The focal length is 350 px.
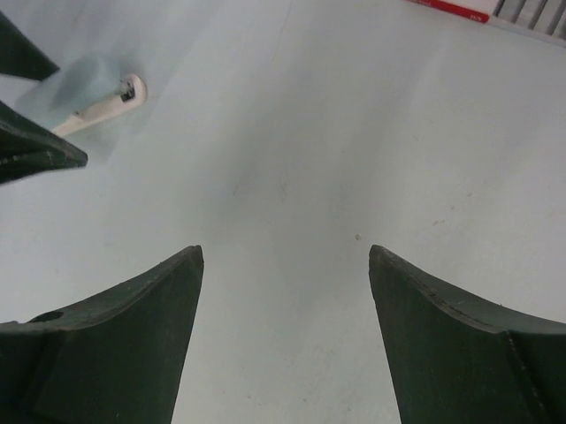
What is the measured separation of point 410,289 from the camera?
0.099m

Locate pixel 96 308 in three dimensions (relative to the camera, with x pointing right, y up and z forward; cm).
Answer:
(-4.5, -2.2, 8.1)

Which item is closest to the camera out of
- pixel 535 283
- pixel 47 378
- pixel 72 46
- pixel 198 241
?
pixel 47 378

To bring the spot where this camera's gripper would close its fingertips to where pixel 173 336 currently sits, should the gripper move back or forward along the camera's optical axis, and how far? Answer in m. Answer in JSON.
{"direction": "back", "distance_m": 0.035}

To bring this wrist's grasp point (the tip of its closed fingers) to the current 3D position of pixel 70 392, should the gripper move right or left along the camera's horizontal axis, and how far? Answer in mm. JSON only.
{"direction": "left", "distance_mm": 39}

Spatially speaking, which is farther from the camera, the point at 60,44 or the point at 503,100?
the point at 60,44

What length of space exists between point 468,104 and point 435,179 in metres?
0.061

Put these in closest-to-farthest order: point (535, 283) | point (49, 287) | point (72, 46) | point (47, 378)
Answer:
point (47, 378), point (535, 283), point (49, 287), point (72, 46)

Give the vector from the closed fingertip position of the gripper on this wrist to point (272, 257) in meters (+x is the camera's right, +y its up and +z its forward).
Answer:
(-0.010, -0.017, 0.118)

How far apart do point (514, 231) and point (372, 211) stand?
9.6 cm

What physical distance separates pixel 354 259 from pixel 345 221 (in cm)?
2.9

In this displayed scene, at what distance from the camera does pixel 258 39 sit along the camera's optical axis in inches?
11.43

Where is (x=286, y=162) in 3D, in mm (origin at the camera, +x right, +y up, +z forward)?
(0, 41, 274)

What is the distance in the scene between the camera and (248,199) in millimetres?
276

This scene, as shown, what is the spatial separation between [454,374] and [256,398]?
22.0cm

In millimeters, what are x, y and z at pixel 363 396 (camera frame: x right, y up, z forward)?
(55, -130, 244)

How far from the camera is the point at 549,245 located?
0.231 metres

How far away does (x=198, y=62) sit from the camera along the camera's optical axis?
11.79 inches

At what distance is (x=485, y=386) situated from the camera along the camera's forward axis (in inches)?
2.49

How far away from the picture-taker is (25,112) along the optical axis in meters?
0.309

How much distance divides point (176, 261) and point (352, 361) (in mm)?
177

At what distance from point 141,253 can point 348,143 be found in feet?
0.631

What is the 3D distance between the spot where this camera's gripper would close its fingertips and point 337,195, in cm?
12.4

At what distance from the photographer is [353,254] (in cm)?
25.6

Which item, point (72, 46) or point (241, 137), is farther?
point (72, 46)

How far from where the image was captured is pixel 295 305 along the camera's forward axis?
26.0 centimetres

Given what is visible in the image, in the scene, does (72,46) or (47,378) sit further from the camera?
(72,46)
